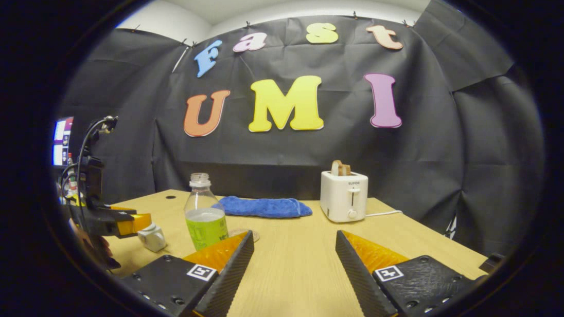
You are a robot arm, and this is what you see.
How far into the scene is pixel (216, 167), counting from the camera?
Roughly 78.4 centimetres.
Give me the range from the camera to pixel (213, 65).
Roughly 90.8 centimetres from the viewpoint.
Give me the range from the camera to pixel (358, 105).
62.7 centimetres, roughly.
